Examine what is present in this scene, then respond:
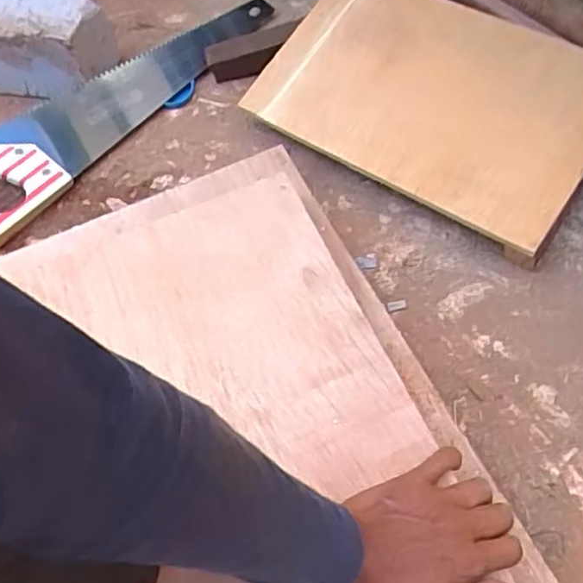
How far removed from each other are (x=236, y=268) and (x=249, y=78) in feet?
1.284

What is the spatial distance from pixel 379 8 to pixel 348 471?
57.3 centimetres

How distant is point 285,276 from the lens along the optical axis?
56.3 cm

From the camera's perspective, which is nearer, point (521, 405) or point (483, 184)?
point (521, 405)

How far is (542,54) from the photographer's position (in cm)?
69.6

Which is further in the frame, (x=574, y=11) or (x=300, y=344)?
(x=574, y=11)

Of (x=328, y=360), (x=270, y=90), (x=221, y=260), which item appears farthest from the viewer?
(x=270, y=90)

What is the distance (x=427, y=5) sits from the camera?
74.6 centimetres

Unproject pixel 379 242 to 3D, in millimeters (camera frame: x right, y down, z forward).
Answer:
(101, -56, 712)

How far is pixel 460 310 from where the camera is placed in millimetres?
659

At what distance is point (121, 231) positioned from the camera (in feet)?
2.070

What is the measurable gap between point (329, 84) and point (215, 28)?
0.265m

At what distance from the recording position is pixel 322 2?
821mm

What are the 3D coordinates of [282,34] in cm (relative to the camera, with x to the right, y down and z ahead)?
(-1.2, -33.9, 82.1)

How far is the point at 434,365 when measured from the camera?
2.046 feet

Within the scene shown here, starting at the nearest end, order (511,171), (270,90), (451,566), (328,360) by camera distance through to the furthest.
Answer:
(451,566) < (328,360) < (511,171) < (270,90)

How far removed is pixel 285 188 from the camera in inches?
24.42

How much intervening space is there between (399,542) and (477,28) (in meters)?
0.588

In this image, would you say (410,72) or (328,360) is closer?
(328,360)

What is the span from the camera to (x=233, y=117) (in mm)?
822

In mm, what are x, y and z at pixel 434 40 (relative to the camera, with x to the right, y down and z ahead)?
(168, -296, 728)

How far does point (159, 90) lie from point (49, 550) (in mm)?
685

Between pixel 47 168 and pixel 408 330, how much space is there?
0.471 m
